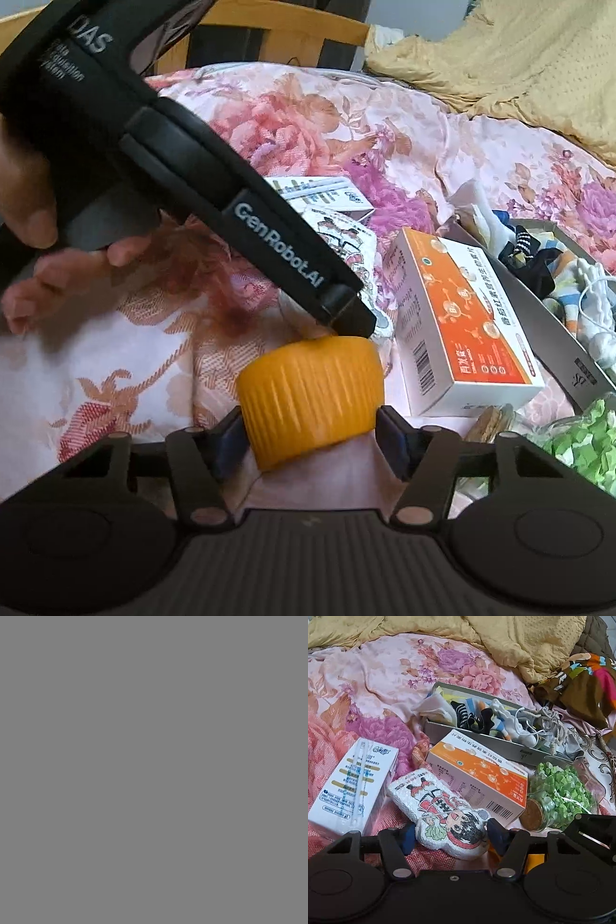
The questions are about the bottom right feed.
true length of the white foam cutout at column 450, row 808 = 3.6 inches
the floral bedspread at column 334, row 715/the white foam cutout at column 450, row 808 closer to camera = the white foam cutout
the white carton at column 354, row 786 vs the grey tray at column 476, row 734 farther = the grey tray
